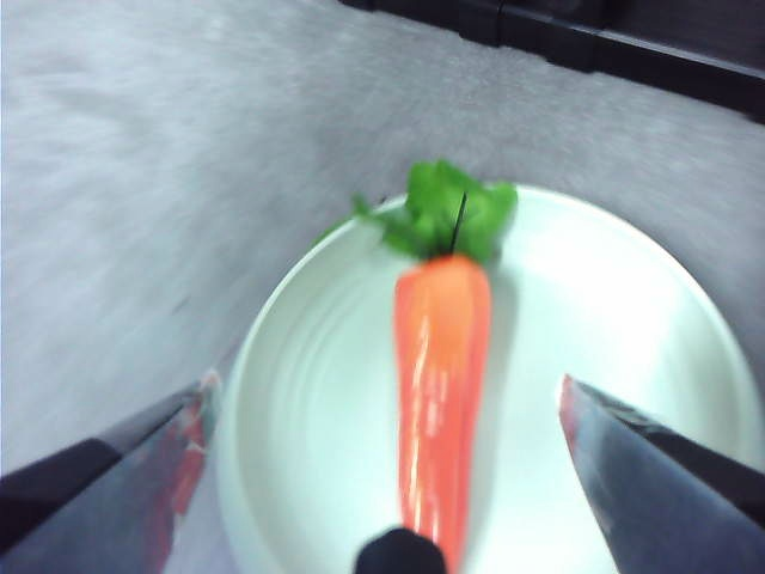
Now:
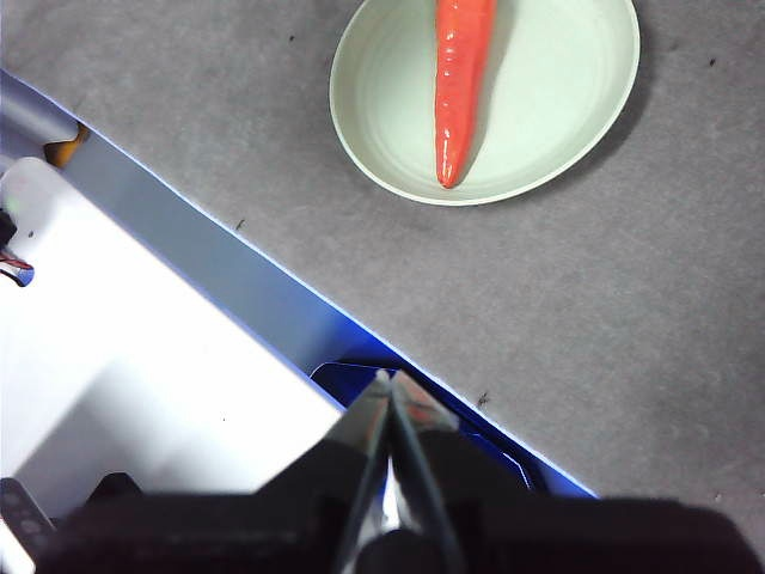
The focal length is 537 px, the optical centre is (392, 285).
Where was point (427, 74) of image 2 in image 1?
[384, 397]
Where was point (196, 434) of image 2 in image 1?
out of view
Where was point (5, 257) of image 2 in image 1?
out of view
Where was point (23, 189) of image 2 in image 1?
out of view
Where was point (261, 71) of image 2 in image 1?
[133, 355]
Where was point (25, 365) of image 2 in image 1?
out of view
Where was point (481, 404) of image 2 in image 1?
out of view
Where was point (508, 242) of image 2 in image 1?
out of view
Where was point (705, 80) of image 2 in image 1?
out of view
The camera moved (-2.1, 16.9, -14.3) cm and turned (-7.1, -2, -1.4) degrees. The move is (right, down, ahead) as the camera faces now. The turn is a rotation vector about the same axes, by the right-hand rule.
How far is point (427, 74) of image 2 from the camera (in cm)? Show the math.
In image 1: (384, 397)
Lens distortion: small
Without the rotation = (384, 397) rotated by (7.1, 2, 1.4) degrees = (401, 329)
Parallax in y = 329 − 74 = 255 px
Pixels from centre = 329 − 285 = 44 px
Depth = (focal length × move down − pixels from centre × move ahead) ÷ parallax = (537 × 16.9 − 44 × (-14.3)) ÷ 255 = (9075.3 − (-629.2)) ÷ 255 = 9704.5 ÷ 255 = 38.1 cm
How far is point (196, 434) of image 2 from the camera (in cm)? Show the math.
In image 1: out of view, so can't triangulate
Depth ≈ 37.3 cm
